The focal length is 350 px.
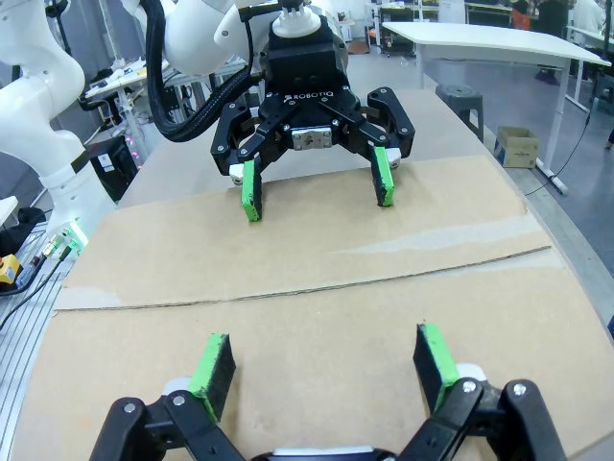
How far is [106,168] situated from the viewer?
1.724 metres

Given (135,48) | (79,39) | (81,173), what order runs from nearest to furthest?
(81,173) < (79,39) < (135,48)

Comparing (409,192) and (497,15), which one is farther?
(497,15)

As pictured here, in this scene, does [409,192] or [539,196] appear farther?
[539,196]

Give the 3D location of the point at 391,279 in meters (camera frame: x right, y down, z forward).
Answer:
(0.043, 0.021, 0.172)

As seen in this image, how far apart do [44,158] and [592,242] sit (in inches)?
83.98

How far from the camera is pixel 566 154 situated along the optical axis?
196.1 centimetres

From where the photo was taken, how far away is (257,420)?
125 millimetres

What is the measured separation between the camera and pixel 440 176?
28.1 cm

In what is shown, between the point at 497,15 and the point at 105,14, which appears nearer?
the point at 105,14

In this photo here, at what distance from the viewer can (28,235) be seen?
30.40 inches

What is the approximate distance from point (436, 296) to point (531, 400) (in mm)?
84

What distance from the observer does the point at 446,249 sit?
8.65 inches

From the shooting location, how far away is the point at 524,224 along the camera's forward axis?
22.6cm

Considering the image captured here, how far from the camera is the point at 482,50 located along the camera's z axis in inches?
47.41

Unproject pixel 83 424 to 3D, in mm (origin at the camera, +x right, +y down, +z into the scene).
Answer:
(-108, 90, 125)

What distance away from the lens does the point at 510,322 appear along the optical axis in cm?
17.1

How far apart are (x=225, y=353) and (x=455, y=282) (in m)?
0.125

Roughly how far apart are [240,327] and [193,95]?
2.406 metres

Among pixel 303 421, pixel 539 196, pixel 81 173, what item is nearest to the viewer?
pixel 303 421

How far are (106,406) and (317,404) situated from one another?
0.101 meters

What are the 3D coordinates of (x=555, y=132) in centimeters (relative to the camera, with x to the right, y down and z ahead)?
(154.3, -66.1, 170.1)

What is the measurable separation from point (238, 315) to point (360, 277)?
6.4cm
